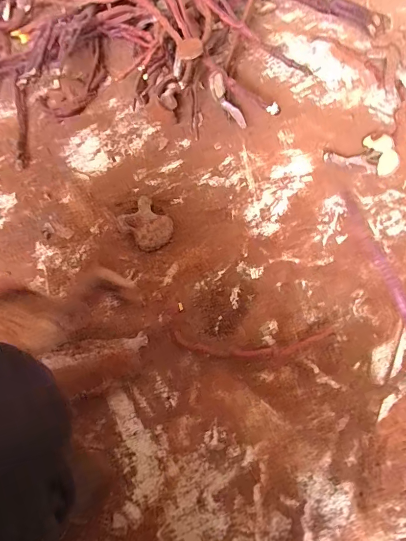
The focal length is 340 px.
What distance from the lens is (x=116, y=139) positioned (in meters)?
0.752

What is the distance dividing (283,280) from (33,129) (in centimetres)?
63.4

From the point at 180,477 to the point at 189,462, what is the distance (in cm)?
2.0

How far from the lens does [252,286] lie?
57.4cm

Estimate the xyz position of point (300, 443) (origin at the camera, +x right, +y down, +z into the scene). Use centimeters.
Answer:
(13.8, 24.2, 46.6)

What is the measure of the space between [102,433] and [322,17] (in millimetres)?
1022

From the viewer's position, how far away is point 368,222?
596mm

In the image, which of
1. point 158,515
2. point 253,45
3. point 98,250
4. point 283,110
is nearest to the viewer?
point 158,515

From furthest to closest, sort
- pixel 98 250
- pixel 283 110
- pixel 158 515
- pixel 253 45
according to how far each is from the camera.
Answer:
pixel 253 45
pixel 283 110
pixel 98 250
pixel 158 515

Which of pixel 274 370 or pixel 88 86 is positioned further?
pixel 88 86

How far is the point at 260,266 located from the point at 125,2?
67.4 cm

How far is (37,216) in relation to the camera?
684 mm

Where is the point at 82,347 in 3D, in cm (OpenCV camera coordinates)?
(-17.2, 11.3, 51.7)

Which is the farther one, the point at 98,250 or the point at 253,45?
the point at 253,45

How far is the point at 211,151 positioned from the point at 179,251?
238 mm

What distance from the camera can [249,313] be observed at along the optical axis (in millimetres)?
553

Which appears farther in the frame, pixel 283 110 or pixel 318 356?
pixel 283 110

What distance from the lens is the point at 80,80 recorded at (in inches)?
32.38

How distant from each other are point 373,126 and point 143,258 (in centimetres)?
53.9

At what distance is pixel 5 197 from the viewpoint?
714 mm

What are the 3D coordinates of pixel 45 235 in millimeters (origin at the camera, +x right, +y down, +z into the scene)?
(-286, -64, 663)

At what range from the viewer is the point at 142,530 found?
452 millimetres

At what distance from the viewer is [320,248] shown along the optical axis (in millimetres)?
585
